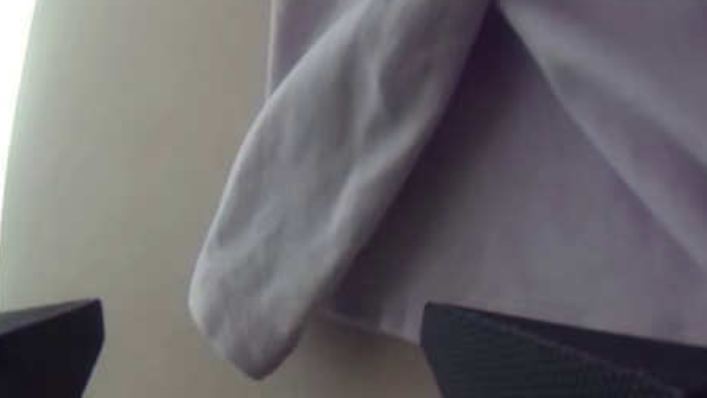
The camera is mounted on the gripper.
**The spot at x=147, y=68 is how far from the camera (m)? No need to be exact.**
About 0.30 meters

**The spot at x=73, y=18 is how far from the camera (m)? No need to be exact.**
About 0.37 meters

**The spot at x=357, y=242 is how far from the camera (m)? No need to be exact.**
About 0.18 meters

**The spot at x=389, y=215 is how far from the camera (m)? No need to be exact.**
About 0.19 meters

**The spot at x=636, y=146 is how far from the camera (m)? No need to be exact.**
About 0.14 meters

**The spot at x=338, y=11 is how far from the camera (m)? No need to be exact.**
About 0.18 meters

